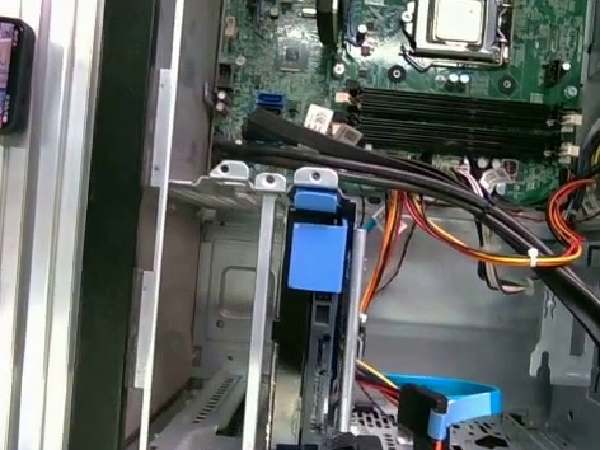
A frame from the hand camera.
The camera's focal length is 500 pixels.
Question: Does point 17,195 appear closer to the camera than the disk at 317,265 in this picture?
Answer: Nope.

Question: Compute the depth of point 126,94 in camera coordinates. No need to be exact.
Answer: 19cm.

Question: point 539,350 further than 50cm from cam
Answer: Nope.

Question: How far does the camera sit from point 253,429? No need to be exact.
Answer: 20cm.

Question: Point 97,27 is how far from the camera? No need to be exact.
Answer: 38cm.

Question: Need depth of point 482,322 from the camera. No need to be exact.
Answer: 35cm.

